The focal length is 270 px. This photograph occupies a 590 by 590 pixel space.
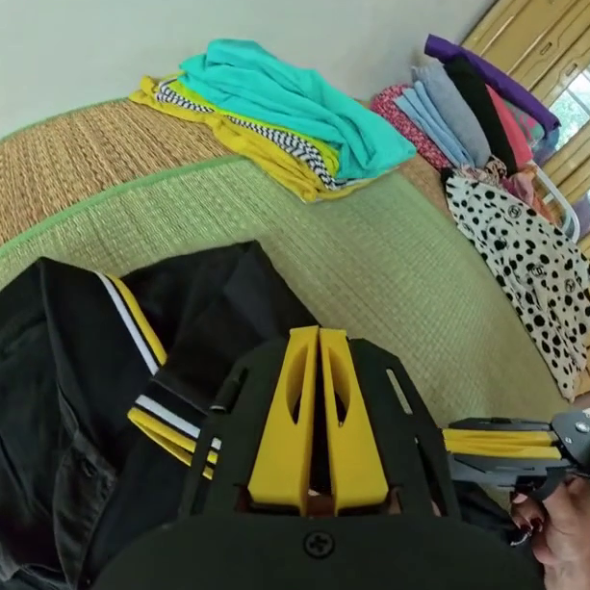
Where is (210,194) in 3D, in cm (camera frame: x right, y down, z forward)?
(-11.5, -13.7, 35.1)

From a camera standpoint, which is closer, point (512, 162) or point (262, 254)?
point (262, 254)

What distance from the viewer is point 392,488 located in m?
0.054

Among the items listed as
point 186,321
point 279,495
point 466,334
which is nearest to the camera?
point 279,495

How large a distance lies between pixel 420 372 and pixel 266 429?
299mm

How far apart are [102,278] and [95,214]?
131 mm

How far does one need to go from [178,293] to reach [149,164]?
243mm

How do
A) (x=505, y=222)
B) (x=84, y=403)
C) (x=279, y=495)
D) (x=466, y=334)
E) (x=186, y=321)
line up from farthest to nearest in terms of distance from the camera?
(x=505, y=222)
(x=466, y=334)
(x=186, y=321)
(x=84, y=403)
(x=279, y=495)

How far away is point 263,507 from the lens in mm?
55

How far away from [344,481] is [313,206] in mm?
398

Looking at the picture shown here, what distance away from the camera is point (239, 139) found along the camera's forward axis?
41.8 cm

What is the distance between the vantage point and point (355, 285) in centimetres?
35.1

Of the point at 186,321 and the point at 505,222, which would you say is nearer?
the point at 186,321

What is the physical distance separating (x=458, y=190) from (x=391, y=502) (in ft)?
2.651

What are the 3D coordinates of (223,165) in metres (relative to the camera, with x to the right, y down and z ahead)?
(-0.112, -0.203, 0.395)

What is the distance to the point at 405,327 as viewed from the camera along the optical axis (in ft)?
1.126

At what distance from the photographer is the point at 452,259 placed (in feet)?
1.614

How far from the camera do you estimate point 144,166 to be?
1.135 feet

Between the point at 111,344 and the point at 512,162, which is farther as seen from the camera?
the point at 512,162

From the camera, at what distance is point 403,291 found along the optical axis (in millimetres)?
380

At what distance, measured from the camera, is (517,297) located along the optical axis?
0.515 meters

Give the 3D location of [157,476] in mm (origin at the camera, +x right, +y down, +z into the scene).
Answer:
(-100, 121, 148)

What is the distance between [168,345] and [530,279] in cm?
78.8
